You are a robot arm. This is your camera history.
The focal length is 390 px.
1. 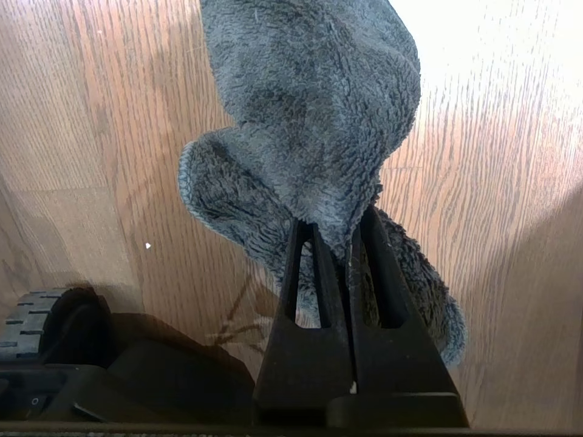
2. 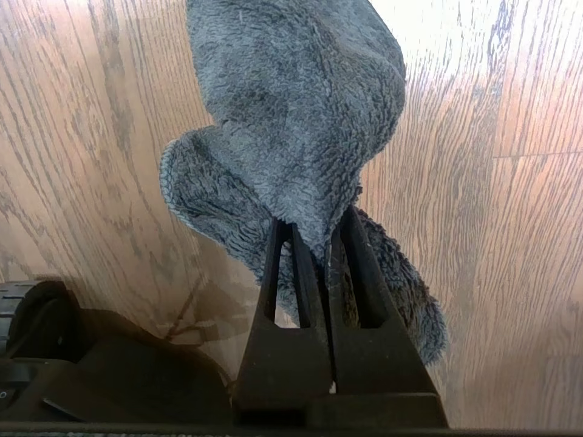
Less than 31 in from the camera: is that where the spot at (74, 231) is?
Yep

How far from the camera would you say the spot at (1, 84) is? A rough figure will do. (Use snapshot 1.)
The camera sees the spot at (1, 84) at a depth of 18 in.

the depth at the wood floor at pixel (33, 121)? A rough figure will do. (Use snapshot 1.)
The wood floor at pixel (33, 121) appears at a camera distance of 18 in.

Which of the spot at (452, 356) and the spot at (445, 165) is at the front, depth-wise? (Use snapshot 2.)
In the comparison between the spot at (452, 356) and the spot at (445, 165), the closer to the camera is the spot at (445, 165).

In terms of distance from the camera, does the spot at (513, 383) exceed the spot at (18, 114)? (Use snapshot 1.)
Yep

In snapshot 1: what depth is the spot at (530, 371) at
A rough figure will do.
The spot at (530, 371) lies at roughly 23 in from the camera.

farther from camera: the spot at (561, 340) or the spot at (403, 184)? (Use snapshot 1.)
Comparing the spot at (403, 184) and the spot at (561, 340), the more distant object is the spot at (561, 340).

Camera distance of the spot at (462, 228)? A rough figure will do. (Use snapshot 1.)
Looking through the camera, the spot at (462, 228) is about 19 in away.

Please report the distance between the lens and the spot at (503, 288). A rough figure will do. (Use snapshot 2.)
The depth at the spot at (503, 288) is 21 in.

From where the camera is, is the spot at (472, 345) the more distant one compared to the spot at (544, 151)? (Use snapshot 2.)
Yep

